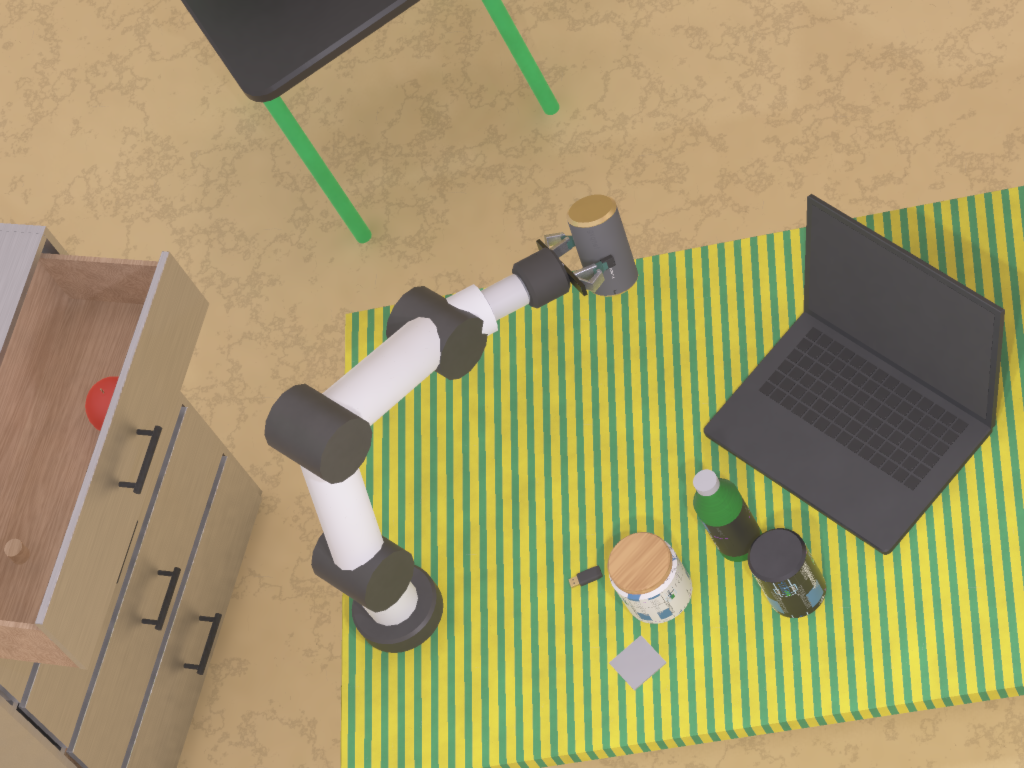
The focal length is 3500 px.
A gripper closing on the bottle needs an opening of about 6 centimetres.
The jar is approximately 9 centimetres in width.
